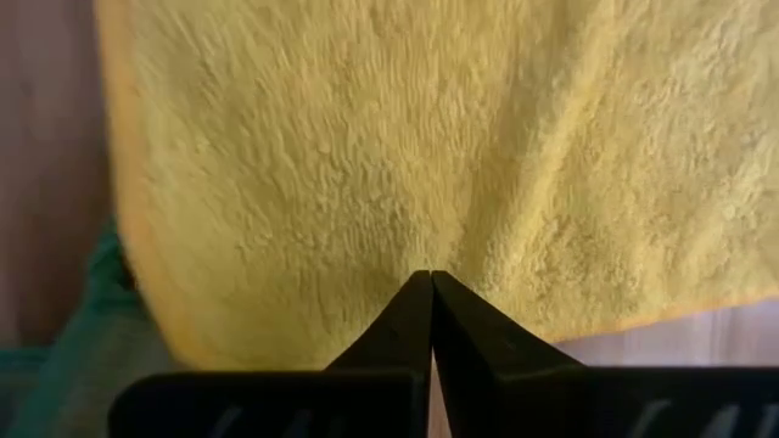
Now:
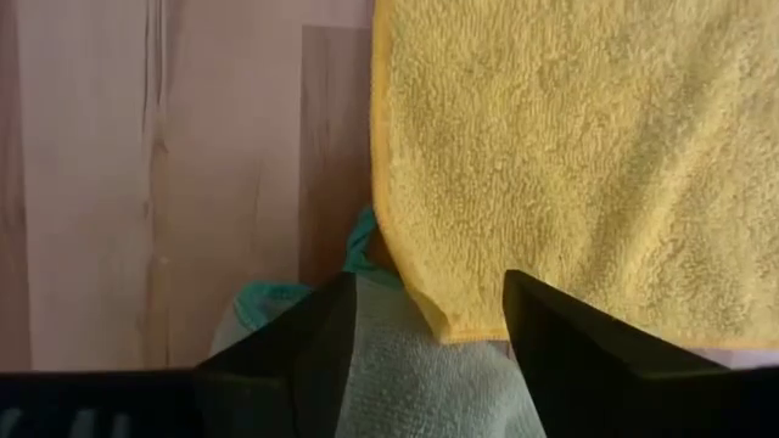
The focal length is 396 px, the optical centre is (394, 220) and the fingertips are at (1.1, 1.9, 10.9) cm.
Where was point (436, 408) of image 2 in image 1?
out of view
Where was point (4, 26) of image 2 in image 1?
out of view
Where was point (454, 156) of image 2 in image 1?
[259, 142]
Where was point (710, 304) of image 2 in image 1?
[602, 283]
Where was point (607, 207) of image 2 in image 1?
[480, 187]
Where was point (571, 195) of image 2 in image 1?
[432, 177]
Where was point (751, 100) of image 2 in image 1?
[626, 41]
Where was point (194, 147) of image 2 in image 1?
out of view
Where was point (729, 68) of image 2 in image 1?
[604, 2]
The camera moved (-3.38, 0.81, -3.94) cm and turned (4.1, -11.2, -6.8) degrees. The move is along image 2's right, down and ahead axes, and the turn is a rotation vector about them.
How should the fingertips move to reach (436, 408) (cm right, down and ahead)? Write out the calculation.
Same point in image 1: out of view, so can't triangulate
Depth by eye ~ 12.8 cm
Right of the camera = (x - centre x) * depth / focal length = (436 - 394) * 12.8 / 396 = 1.4 cm
Down from the camera = (y - centre y) * depth / focal length = (408 - 220) * 12.8 / 396 = 6.1 cm
Offset = (right, down, depth) - fingertips = (1.4, 6.1, 12.8) - (1.1, 1.9, 10.9) = (0.3, 4.2, 1.9) cm
If I closed now, would that point be between the fingertips? no
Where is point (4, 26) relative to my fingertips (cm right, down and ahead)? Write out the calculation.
Same point in image 1: out of view, so can't triangulate
Depth by eye ~ 12.2 cm
Right of the camera = (x - centre x) * depth / focal length = (4 - 394) * 12.2 / 396 = -12.0 cm
Down from the camera = (y - centre y) * depth / focal length = (26 - 220) * 12.2 / 396 = -6.0 cm
Offset = (right, down, depth) - fingertips = (-12.0, -6.0, 12.2) - (1.1, 1.9, 10.9) = (-13.1, -7.9, 1.3) cm
If I closed now, would that point be between the fingertips? no
